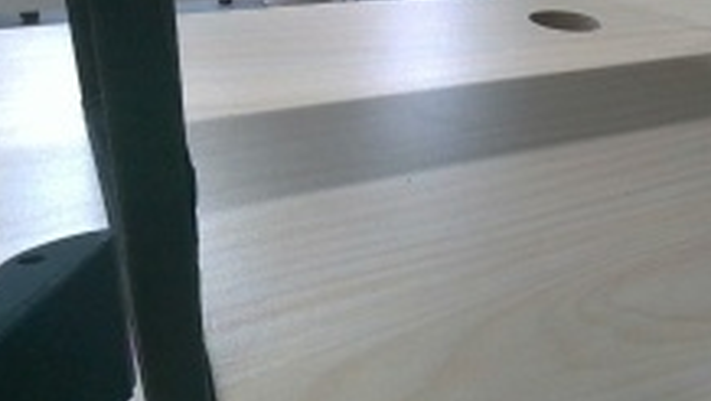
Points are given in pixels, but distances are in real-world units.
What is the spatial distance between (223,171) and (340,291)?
0.371ft

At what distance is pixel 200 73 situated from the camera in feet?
1.556

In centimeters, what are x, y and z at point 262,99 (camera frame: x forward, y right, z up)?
(44.2, -5.6, 6.3)

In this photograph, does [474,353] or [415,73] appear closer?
[474,353]

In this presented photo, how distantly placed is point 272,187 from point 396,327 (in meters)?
0.117

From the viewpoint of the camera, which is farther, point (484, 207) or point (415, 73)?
point (415, 73)

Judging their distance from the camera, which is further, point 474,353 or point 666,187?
point 666,187

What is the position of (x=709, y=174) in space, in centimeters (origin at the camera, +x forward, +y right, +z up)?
(37.8, 19.7, 1.4)

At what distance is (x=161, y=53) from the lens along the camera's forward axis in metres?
0.160

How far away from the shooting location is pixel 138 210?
0.178m

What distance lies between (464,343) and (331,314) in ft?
0.166

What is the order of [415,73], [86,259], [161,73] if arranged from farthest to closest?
[415,73], [161,73], [86,259]

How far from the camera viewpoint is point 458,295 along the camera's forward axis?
27.6 centimetres

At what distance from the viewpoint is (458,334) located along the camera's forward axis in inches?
10.12

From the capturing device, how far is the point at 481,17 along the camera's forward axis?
2.051 ft

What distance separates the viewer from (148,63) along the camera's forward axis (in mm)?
161

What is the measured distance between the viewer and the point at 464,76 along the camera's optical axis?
0.495m

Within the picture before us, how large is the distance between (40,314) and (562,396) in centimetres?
19.5

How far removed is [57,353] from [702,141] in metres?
0.420

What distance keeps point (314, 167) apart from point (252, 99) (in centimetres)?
9.8

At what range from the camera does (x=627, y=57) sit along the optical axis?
55.1cm

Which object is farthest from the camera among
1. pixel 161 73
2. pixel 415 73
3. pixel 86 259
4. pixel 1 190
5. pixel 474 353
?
pixel 415 73

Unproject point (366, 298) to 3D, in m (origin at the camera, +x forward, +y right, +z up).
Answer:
(0.273, 0.005, -0.038)
